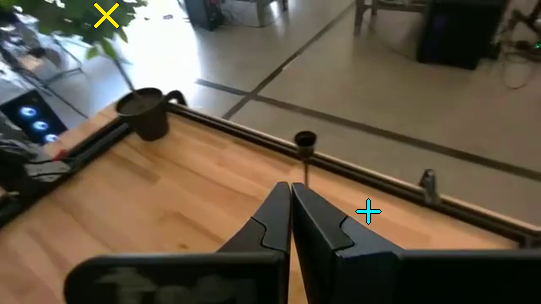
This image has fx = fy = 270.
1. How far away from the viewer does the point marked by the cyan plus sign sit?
49.8 centimeters
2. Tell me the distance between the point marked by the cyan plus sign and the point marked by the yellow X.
56.0 centimeters
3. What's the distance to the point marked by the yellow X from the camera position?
44.9 centimeters
